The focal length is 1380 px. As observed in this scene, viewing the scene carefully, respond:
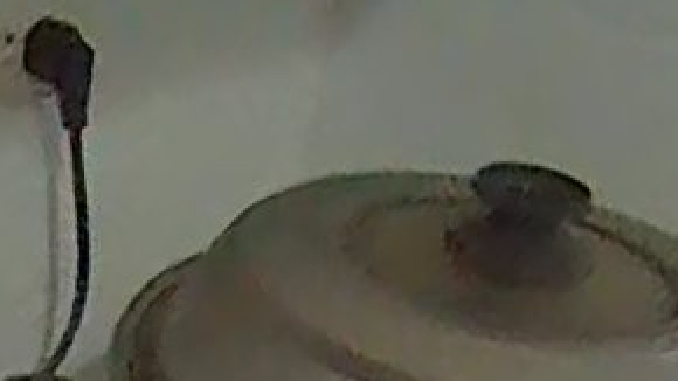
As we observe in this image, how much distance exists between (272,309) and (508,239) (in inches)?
5.11

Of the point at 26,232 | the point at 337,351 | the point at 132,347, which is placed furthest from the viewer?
the point at 26,232

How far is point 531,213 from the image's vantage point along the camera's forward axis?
0.691 m

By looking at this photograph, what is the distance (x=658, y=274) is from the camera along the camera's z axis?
717 mm

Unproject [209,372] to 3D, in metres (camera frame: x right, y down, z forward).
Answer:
(-0.061, 0.085, 0.641)

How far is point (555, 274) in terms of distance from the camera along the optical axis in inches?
27.39

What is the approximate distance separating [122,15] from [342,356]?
594 millimetres

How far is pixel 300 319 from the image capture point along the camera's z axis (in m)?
0.621

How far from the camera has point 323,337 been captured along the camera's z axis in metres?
0.605

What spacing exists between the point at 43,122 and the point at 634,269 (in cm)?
38.1

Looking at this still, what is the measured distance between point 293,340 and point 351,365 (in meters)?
0.037

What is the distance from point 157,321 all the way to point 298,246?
3.36 inches

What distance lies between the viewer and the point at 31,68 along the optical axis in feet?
2.772

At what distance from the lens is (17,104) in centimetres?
83.6

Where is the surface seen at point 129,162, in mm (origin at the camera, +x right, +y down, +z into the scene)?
(-170, -23, 1118)

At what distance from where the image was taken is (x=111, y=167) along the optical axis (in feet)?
3.694

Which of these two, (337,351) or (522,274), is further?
(522,274)

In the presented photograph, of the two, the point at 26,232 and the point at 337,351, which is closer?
the point at 337,351

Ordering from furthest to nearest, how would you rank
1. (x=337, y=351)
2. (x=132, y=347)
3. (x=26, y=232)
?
(x=26, y=232) > (x=132, y=347) > (x=337, y=351)

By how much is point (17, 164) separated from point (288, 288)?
289 mm

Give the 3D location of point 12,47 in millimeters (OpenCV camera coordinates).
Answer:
(-195, -85, 823)

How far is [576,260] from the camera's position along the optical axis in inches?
27.53
